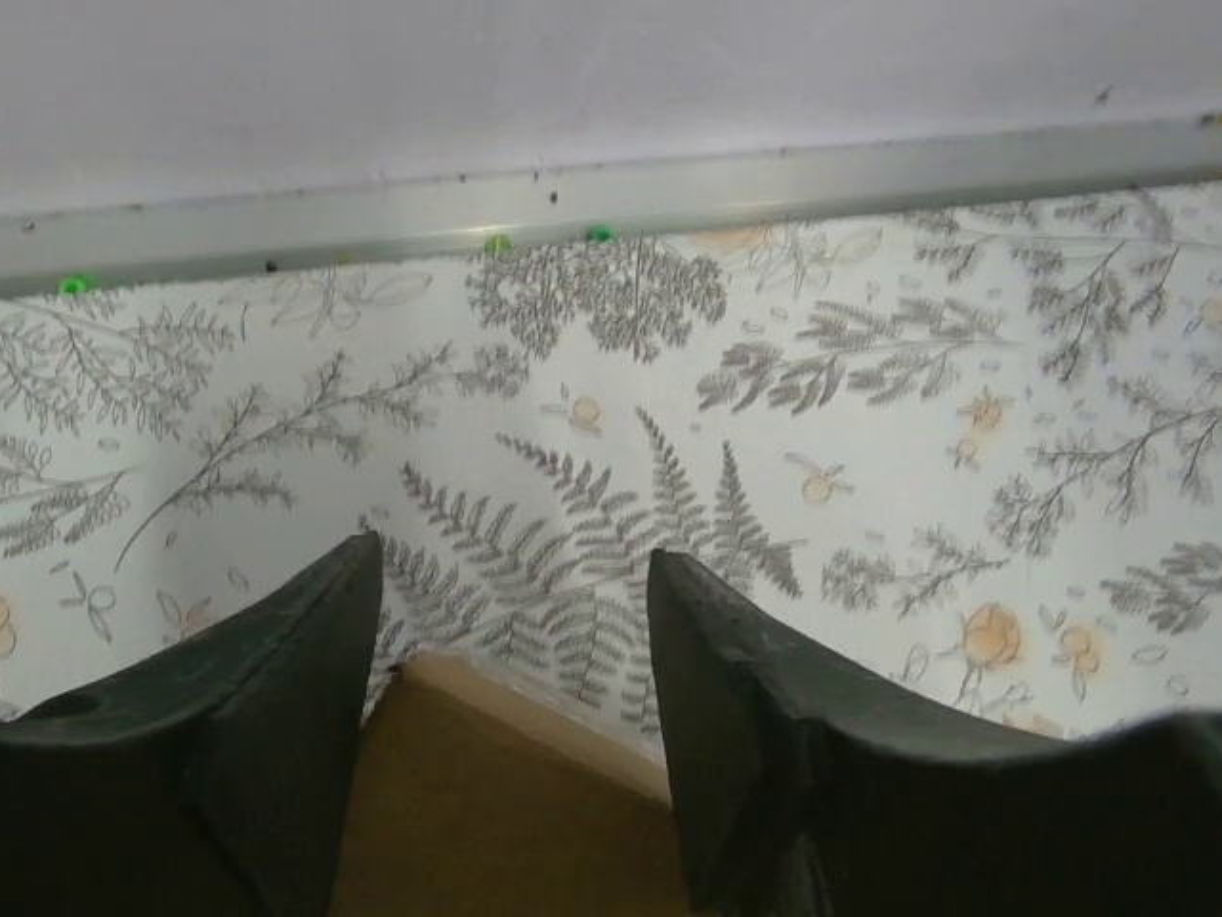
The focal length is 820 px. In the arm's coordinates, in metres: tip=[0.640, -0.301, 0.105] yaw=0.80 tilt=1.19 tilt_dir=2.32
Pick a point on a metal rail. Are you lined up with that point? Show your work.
Metal rail: at (484, 201)
Spot straight below the gripper: (493, 627)
Offset right in the image ≈ -0.005 m
Offset up in the image ≈ 0.134 m
Image right, in the arm's axes = (cos(yaw), sin(yaw)) = (cos(0.80), sin(0.80)) = (0.697, 0.717)
Image up, in the arm's axes = (-sin(yaw), cos(yaw)) = (-0.717, 0.697)
Move = offset right × image right + offset up × image up = -0.005 × (0.697, 0.717) + 0.134 × (-0.717, 0.697) = (-0.100, 0.090) m
Goal = tip + move = (0.640, -0.301) + (-0.100, 0.090) = (0.540, -0.211) m
Length of the move = √((-0.100)² + 0.090²) = 0.135 m
Lined up (within 0.02 m)? 0.135 ≥ 0.02, so no
